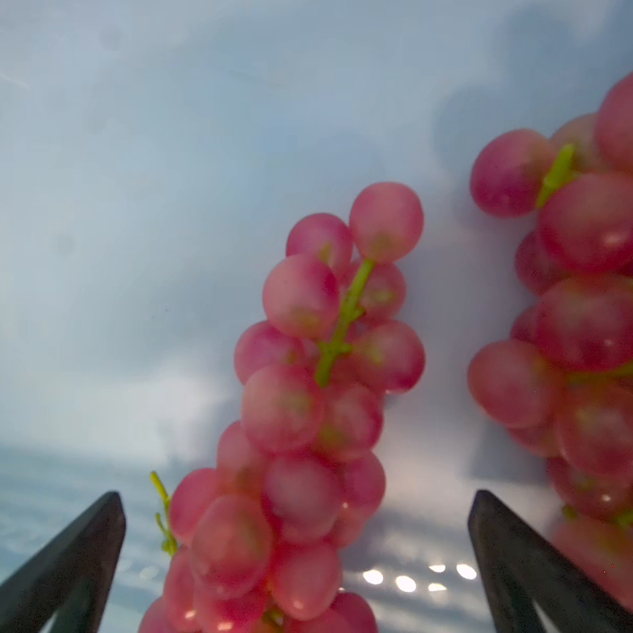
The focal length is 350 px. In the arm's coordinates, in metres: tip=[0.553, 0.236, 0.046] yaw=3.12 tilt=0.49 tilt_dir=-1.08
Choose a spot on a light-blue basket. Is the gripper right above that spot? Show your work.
Light-blue basket: pixel (40, 176)
Going straight down, the gripper lands at: (289, 510)
Gap right in the image: about -0.103 m
Gap up in the image: about 0.096 m
Image right, in the arm's axes = (cos(yaw), sin(yaw)) = (cos(3.12), sin(3.12)) = (-1.000, 0.022)
Image up, in the arm's axes = (-sin(yaw), cos(yaw)) = (-0.022, -1.000)
Move = gap right * image right + gap up * image up = -0.103 * (-1.000, 0.022) + 0.096 * (-0.022, -1.000) = (0.101, -0.098) m
Target = tip + move = (0.553, 0.236) + (0.101, -0.098) = (0.654, 0.138) m
Length of the move = sqrt(0.101^2 + (-0.098)^2) = 0.141 m
Lined up (within 0.02 m)? 0.141 >= 0.02, so no
